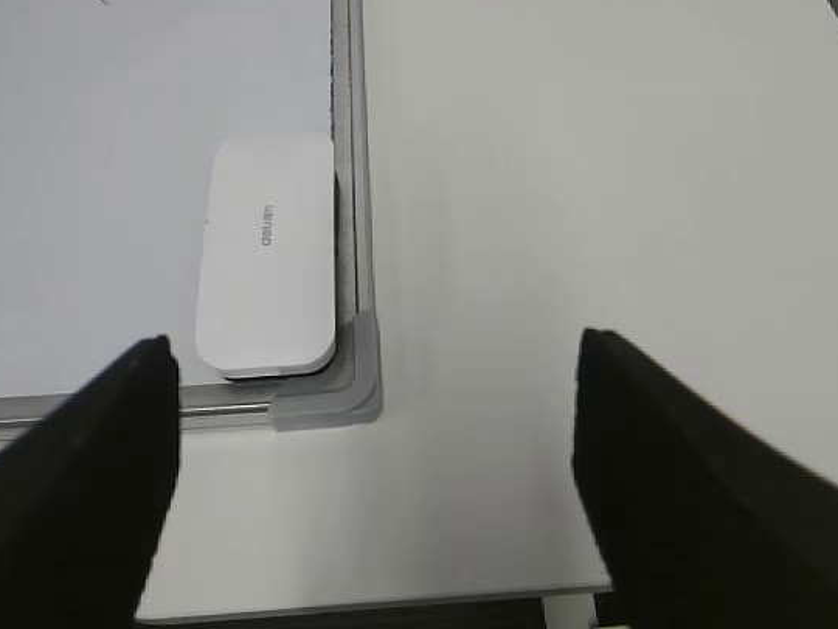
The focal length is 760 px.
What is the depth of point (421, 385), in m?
0.344
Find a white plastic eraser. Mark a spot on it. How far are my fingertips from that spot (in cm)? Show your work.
Where the fingertips would meet: pixel (373, 387), depth ≈ 12.1 cm
White plastic eraser: pixel (269, 260), depth ≈ 34.8 cm
Ahead = object depth − fingertip depth = 34.8 − 12.1 = 22.7 cm
Right of the fingertips ≈ -5.0 cm
Down from the fingertips ≈ -1.1 cm
Total distance = √(ahead² + right² + down²) = √(22.7² + (-5.0)² + (-1.1)²) = 23.3 cm
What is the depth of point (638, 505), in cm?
9.6
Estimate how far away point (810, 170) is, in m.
0.396
